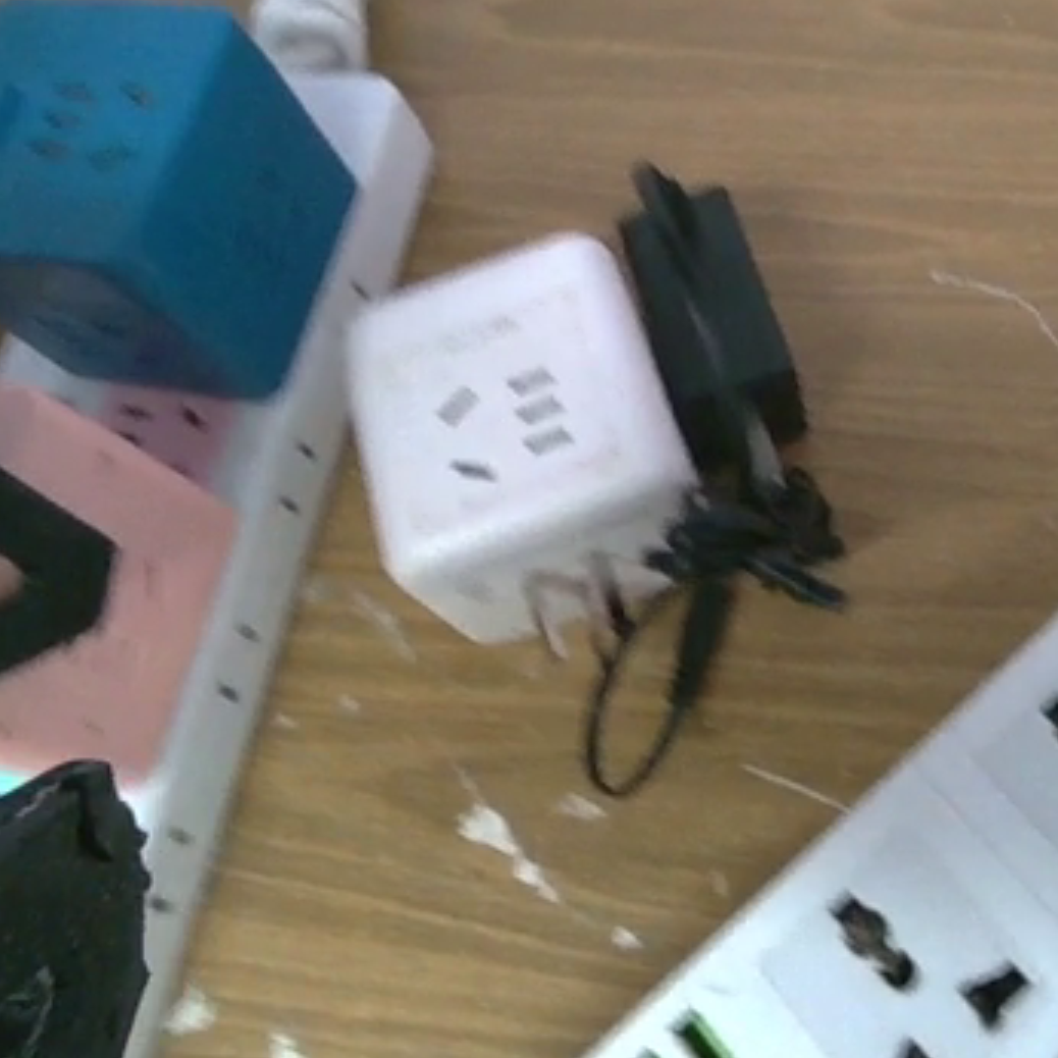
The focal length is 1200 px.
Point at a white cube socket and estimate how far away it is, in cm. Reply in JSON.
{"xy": [527, 469], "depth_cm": 21.2}
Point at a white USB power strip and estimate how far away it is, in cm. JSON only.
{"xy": [961, 931], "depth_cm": 19.4}
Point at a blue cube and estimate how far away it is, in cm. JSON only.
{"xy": [117, 181], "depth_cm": 21.4}
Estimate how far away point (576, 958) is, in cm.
23.0
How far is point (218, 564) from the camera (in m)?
0.244
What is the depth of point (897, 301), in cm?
27.7
